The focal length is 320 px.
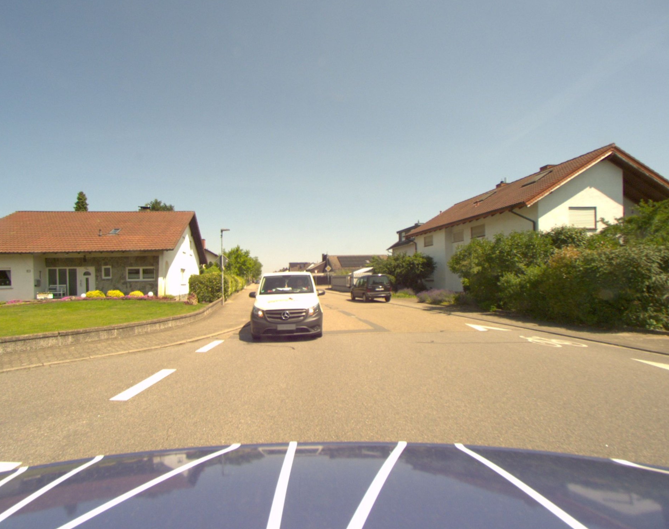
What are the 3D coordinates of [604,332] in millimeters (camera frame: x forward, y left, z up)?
(10137, -7494, -1959)

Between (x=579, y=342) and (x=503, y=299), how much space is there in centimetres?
449

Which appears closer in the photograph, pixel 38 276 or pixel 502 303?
pixel 502 303

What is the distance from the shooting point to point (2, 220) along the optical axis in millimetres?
21982

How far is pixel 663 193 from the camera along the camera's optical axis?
21.2 meters

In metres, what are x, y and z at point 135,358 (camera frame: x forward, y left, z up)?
(6.76, 4.59, -2.14)

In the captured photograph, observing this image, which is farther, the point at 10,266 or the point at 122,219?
the point at 122,219

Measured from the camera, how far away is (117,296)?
18523mm

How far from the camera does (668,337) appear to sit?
30.8 ft

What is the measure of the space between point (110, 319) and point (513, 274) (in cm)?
1722

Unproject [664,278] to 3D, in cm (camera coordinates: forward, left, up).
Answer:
(1010, -887, -42)

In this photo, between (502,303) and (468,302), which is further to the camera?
(468,302)

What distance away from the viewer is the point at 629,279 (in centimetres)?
937

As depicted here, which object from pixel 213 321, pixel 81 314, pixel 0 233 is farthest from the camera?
pixel 0 233

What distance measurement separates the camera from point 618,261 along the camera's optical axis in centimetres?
1008

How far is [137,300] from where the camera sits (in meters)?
18.2

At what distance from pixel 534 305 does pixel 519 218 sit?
33.4 ft

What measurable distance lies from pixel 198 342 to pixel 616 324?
11495 millimetres

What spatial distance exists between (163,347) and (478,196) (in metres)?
29.0

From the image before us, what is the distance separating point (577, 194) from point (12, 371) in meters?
25.0

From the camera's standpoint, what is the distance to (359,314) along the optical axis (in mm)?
15004

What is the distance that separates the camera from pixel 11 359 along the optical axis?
6.02 meters

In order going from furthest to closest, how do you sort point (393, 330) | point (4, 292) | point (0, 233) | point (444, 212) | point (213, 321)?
point (444, 212)
point (0, 233)
point (4, 292)
point (213, 321)
point (393, 330)
